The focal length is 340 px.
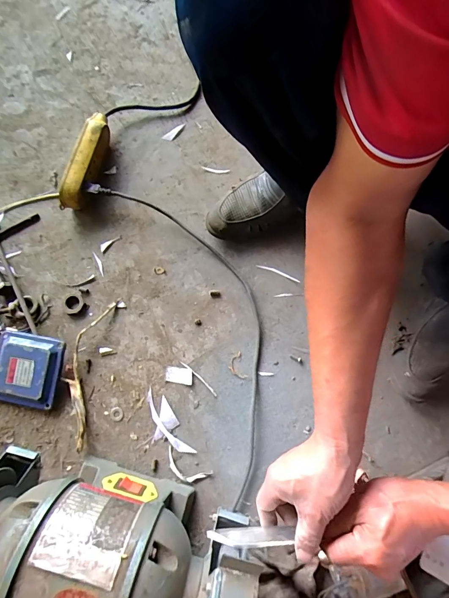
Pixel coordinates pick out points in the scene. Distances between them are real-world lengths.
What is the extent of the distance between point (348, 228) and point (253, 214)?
0.989ft

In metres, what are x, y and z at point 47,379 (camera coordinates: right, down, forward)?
(-0.284, 0.130, 0.545)

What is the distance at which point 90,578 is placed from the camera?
308 millimetres

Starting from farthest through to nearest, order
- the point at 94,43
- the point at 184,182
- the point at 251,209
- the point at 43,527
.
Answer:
1. the point at 94,43
2. the point at 184,182
3. the point at 251,209
4. the point at 43,527

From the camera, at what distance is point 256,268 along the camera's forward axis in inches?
23.92

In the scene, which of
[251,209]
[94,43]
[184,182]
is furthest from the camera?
[94,43]

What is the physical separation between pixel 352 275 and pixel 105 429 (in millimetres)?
445

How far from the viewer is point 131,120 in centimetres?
73.4

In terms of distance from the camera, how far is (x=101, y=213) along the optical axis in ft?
2.15

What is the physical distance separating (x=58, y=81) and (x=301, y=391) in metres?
0.89

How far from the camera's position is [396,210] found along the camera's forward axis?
11.96 inches

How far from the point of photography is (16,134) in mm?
740

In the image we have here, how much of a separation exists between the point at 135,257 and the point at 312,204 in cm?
38.4

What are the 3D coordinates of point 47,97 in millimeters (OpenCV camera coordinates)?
(-402, -460, 774)

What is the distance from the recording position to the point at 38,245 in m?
0.65

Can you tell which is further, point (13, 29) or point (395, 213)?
point (13, 29)

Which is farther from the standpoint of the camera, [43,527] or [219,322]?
[219,322]

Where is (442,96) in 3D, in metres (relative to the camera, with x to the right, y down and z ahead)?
(0.129, -0.120, 0.201)

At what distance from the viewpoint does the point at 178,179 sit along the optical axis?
676 mm

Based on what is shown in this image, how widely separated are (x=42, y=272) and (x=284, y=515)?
0.55 m

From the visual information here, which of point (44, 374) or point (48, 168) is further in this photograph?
point (48, 168)

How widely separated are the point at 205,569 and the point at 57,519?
0.16 metres

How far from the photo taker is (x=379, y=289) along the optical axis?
0.33m
